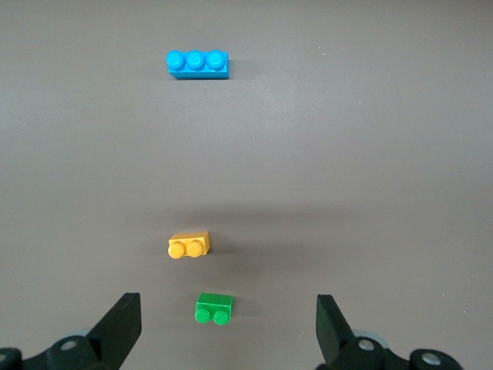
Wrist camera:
Turned upside down, would this picture show the yellow block near <189, 245> on the gripper's left?
A) yes
B) no
B)
Splitting the photo into two halves along a vertical line through the gripper, is the yellow block near <189, 245> found in the right or left part?
A) right
B) left
B)
